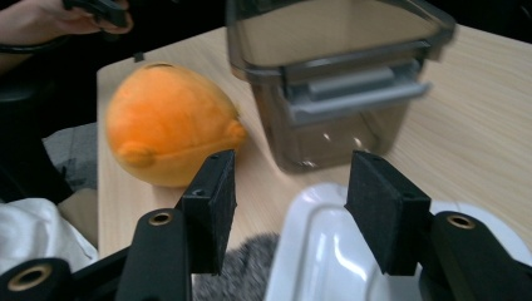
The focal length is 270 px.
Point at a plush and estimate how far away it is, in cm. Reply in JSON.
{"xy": [172, 123], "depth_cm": 22.6}
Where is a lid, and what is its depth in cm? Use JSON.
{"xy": [296, 39], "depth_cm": 38.0}
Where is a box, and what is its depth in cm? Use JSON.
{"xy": [315, 102], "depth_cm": 19.0}
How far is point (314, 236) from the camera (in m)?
0.200
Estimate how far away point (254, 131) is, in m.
0.341
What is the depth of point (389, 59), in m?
0.180
